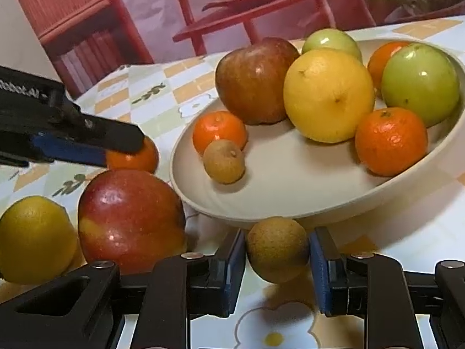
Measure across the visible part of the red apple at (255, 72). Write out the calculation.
Real span: about 6.1 cm
Edge pixels: (245, 123), (262, 40)
Span in the image = sqrt((262 - 245)^2 + (123 - 40)^2) = 85 px
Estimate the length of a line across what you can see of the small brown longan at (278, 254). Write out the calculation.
Real span: about 2.2 cm
Edge pixels: (273, 216), (283, 282)
Span in the image = sqrt((283 - 273)^2 + (282 - 216)^2) = 67 px
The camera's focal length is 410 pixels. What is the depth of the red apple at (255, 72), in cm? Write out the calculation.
Distance = focal length * real span / span in the image = 410 * 6.1 / 85 = 29.4 cm
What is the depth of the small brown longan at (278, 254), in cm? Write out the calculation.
Distance = focal length * real span / span in the image = 410 * 2.2 / 67 = 13.5 cm
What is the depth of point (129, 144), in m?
0.234
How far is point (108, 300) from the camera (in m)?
0.079
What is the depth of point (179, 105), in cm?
42.4
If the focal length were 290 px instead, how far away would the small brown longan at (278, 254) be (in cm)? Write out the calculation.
Distance = focal length * real span / span in the image = 290 * 2.2 / 67 = 9.5 cm
